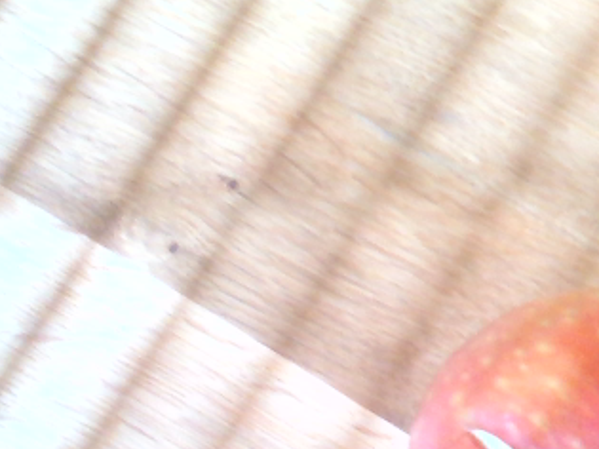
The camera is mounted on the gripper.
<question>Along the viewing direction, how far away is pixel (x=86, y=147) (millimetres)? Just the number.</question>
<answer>239</answer>
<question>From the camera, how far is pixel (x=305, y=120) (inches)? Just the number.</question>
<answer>9.2</answer>
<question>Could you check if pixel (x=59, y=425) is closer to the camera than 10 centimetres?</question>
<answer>no</answer>
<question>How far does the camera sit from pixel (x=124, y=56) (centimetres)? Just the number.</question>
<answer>23.9</answer>
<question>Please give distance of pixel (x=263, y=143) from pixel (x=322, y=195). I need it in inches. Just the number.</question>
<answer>0.6</answer>
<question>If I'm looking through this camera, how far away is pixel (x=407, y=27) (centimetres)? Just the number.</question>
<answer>23.1</answer>
